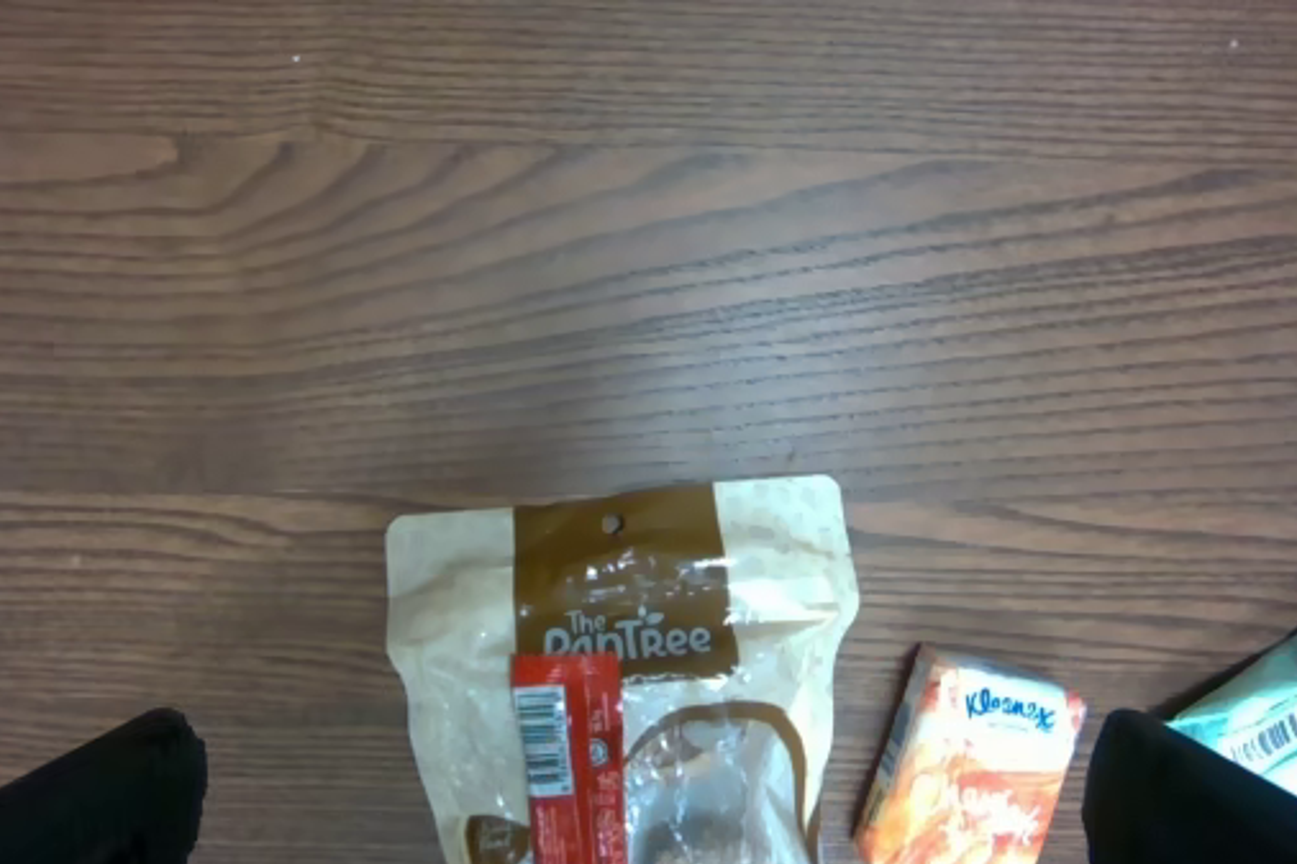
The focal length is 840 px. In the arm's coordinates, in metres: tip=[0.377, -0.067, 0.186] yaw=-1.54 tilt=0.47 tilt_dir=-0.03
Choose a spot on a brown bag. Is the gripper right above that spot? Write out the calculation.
Brown bag: at (626, 590)
Where the gripper would land: (609, 575)
Error right in the image ≈ 0.005 m
Error up in the image ≈ -0.005 m
Image right, in the arm's axes = (cos(yaw), sin(yaw)) = (cos(-1.54), sin(-1.54)) = (0.031, -1.000)
Image up, in the arm's axes = (-sin(yaw), cos(yaw)) = (1.000, 0.031)
Move = error right × image right + error up × image up = 0.005 × (0.031, -1.000) + (-0.005) × (1.000, 0.031) = (-0.005, -0.005) m
Target = tip + move = (0.377, -0.067) + (-0.005, -0.005) = (0.372, -0.072) m
Distance to move = √((-0.005)² + (-0.005)²) = 0.007 m
Lined up (within 0.02 m)? 0.007 < 0.02, so yes
